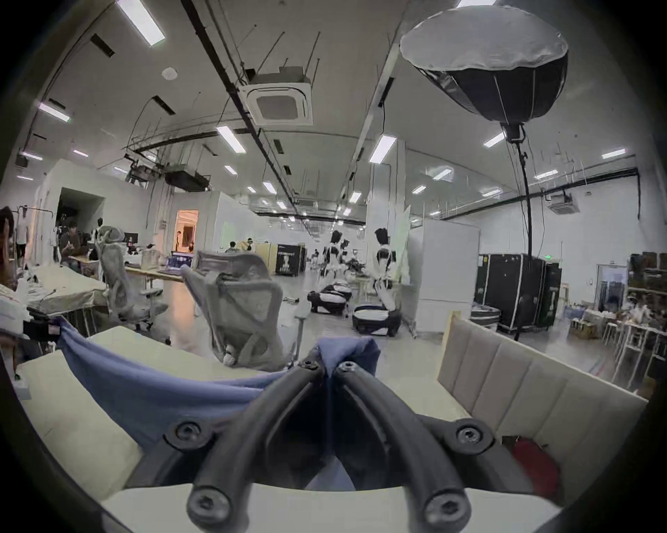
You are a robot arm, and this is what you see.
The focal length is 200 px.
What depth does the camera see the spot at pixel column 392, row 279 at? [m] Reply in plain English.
The camera sees the spot at pixel column 392, row 279 at a depth of 2.947 meters.

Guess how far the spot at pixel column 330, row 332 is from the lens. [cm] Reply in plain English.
Along the camera's viewing axis, the spot at pixel column 330, row 332 is 270.6 centimeters out.

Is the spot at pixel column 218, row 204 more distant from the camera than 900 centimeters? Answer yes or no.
no

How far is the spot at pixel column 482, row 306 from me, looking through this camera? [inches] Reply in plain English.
From where the picture was taken, the spot at pixel column 482, row 306 is about 122.3 inches away.

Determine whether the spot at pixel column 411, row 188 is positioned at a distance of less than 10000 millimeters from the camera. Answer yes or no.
yes

